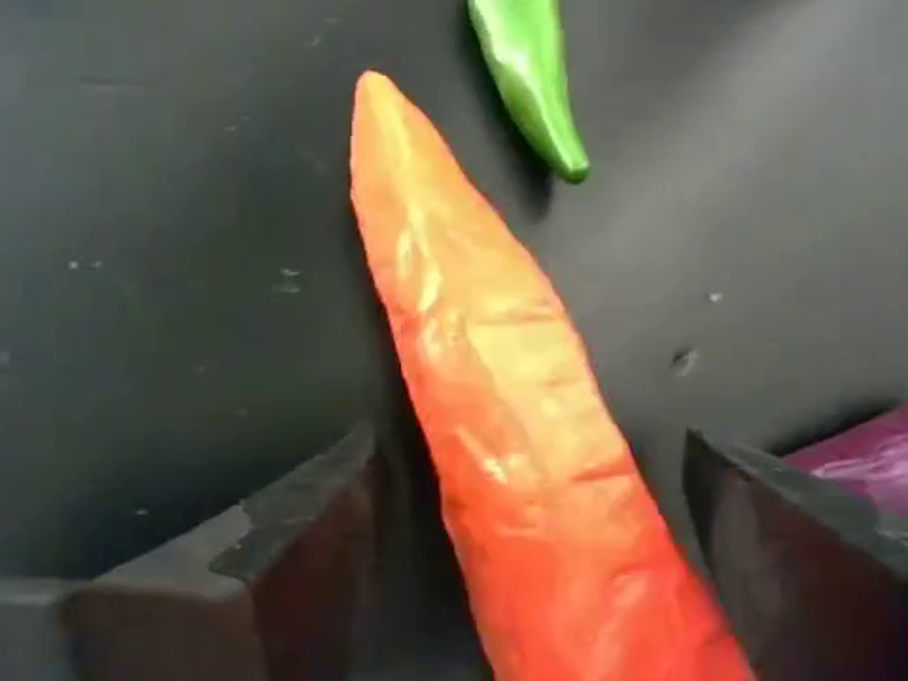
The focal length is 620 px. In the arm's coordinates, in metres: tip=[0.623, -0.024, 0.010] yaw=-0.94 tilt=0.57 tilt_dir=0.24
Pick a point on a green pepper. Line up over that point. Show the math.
Green pepper: at (524, 72)
Spot straight below the gripper: (538, 453)
Error right in the image ≈ -0.007 m
Error up in the image ≈ 0.063 m
Image right, in the arm's axes = (cos(yaw), sin(yaw)) = (cos(-0.94), sin(-0.94)) = (0.590, -0.808)
Image up, in the arm's axes = (-sin(yaw), cos(yaw)) = (0.808, 0.590)
Move = error right × image right + error up × image up = -0.007 × (0.590, -0.808) + 0.063 × (0.808, 0.590) = (0.047, 0.043) m
Goal = tip + move = (0.623, -0.024) + (0.047, 0.043) = (0.670, 0.019) m
Distance to move = √(0.047² + 0.043²) = 0.064 m
Lined up to begin with (within 0.02 m)? 0.064 ≥ 0.02, so no
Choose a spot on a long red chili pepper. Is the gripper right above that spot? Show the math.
Long red chili pepper: at (593, 604)
Spot straight below the gripper: (538, 453)
Error right in the image ≈ -0.003 m
Error up in the image ≈ -0.020 m
Image right, in the arm's axes = (cos(yaw), sin(yaw)) = (cos(-0.94), sin(-0.94)) = (0.590, -0.808)
Image up, in the arm's axes = (-sin(yaw), cos(yaw)) = (0.808, 0.590)
Move = error right × image right + error up × image up = -0.003 × (0.590, -0.808) + (-0.020) × (0.808, 0.590) = (-0.018, -0.009) m
Goal = tip + move = (0.623, -0.024) + (-0.018, -0.009) = (0.605, -0.033) m
Distance to move = √((-0.018)² + (-0.009)²) = 0.02012 m
Lined up (within 0.02 m)? 0.02012 ≥ 0.02, so no
